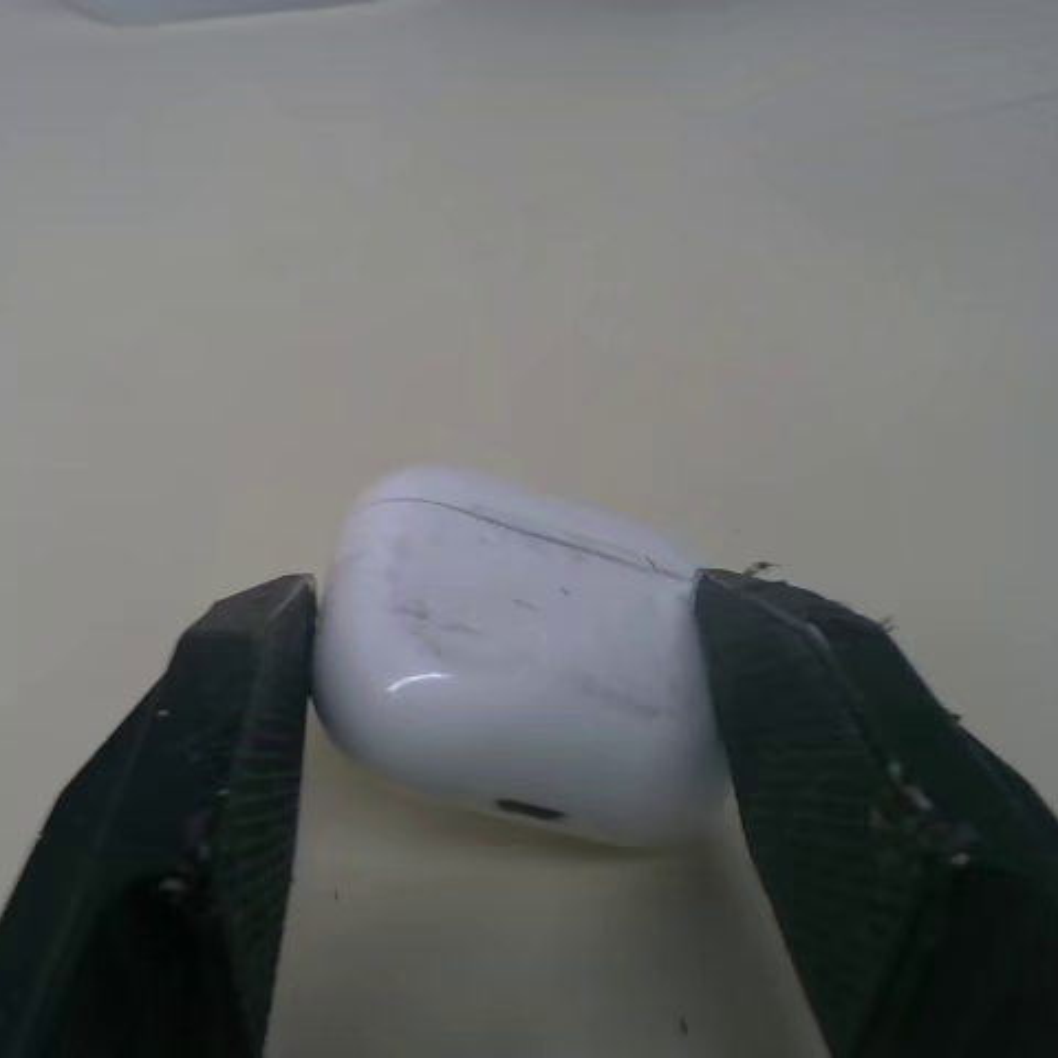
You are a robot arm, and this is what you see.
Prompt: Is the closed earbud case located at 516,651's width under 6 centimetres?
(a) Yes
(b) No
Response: (a) Yes

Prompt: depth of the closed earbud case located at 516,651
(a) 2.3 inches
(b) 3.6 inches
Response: (b) 3.6 inches

